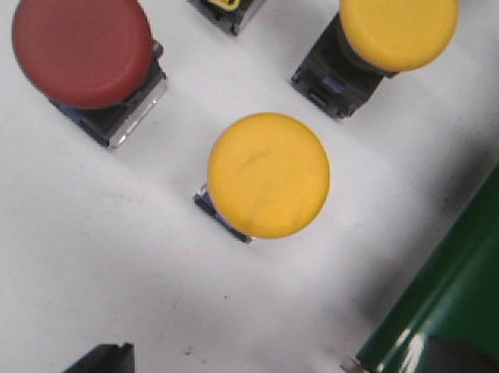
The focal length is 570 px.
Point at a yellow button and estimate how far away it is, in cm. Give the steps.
Pixel: (268, 169)
Edges: (269, 112), (269, 238)
Size in the image = 238 − 112 = 126 px
Real size ≈ 3.8 cm
Distance from the camera = focal length × real size / size in the image = 570 × 3.8 / 126 = 17.2 cm
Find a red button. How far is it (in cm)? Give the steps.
Pixel: (82, 48)
Edges: (15, 52), (151, 52)
Size in the image = 151 − 15 = 136 px
Real size ≈ 3.7 cm
Distance from the camera = focal length × real size / size in the image = 570 × 3.7 / 136 = 15.5 cm
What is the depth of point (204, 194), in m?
0.222
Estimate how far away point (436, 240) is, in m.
0.260
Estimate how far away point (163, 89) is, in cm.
22.7
